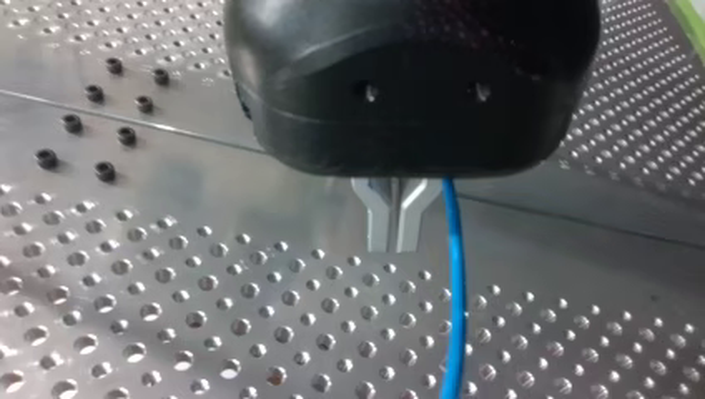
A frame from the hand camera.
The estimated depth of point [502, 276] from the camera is 28.9 cm.
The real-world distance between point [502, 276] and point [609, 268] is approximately 7.7 cm.
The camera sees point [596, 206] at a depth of 34.9 cm.
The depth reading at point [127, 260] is 24.2 cm.
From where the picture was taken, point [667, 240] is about 34.5 cm away.
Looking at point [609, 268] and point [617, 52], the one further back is point [617, 52].
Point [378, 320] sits 25.2 cm from the camera.
